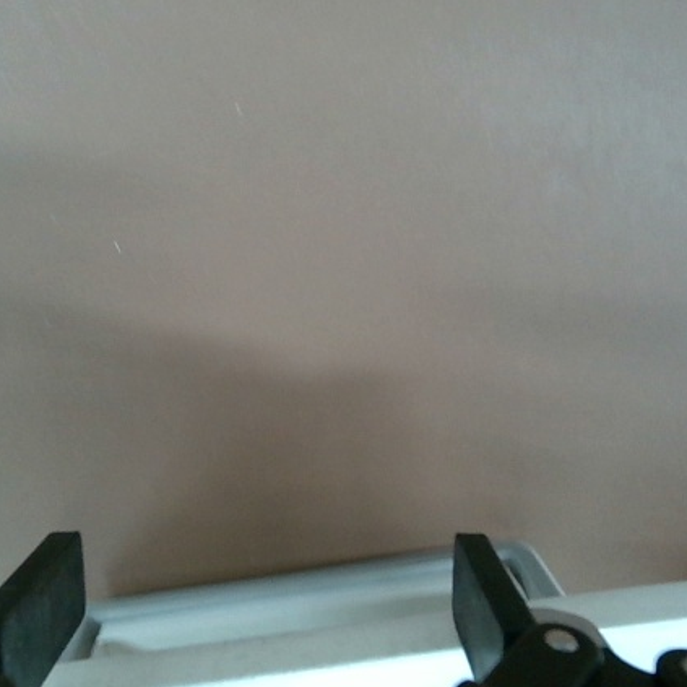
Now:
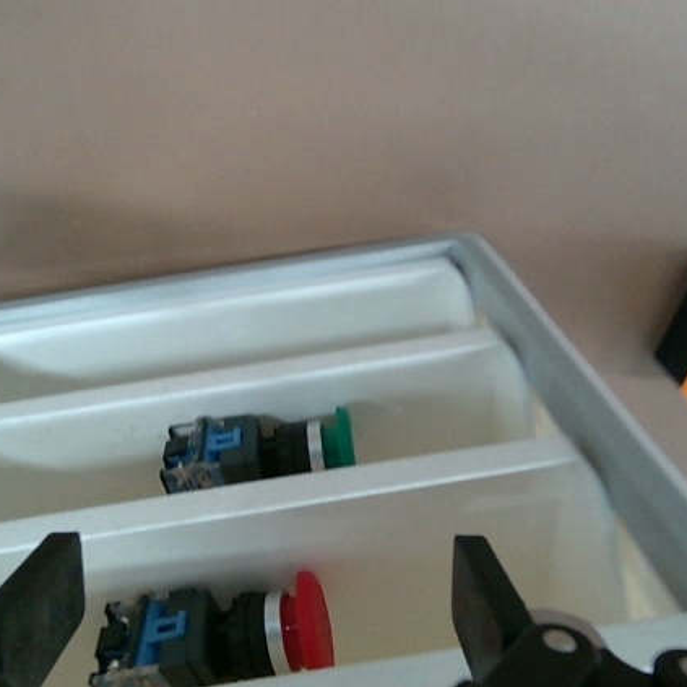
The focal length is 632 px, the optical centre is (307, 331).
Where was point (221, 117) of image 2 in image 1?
[320, 457]
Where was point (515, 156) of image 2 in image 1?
[555, 481]
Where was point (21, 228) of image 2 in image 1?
[156, 536]
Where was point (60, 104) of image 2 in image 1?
[199, 449]
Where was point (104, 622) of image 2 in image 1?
out of view
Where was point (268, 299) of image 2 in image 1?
[355, 601]
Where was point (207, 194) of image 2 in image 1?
[305, 511]
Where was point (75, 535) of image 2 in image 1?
on the gripper
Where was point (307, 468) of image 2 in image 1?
out of view
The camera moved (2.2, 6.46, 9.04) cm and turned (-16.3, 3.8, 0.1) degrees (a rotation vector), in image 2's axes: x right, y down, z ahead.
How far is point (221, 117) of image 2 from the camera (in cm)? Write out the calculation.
Match in image 1: (320, 457)
Lens distortion: small
Without the rotation = (320, 457) rotated by (16.3, -3.8, -0.1) degrees = (278, 275)
Disparity in y = 275 − 117 = 158 px
Pixels from centre = 275 − 331 = -56 px
Depth = (focal length × move down − pixels from centre × move ahead) ÷ disparity = (632 × 6.46 − (-56) × 9.04) ÷ 158 = (4082.72 − (-506.24)) ÷ 158 = 4588.96 ÷ 158 = 29.0 cm
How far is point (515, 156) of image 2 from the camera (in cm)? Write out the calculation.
Match in image 1: (555, 481)
Lens distortion: small
Without the rotation = (555, 481) rotated by (16.3, -3.8, -0.1) degrees = (502, 297)
Disparity in y = 297 − 156 = 141 px
Pixels from centre = 297 − 331 = -34 px
Depth = (focal length × move down − pixels from centre × move ahead) ÷ disparity = (632 × 6.46 − (-34) × 9.04) ÷ 141 = (4082.72 − (-307.36)) ÷ 141 = 4390.08 ÷ 141 = 31.1 cm
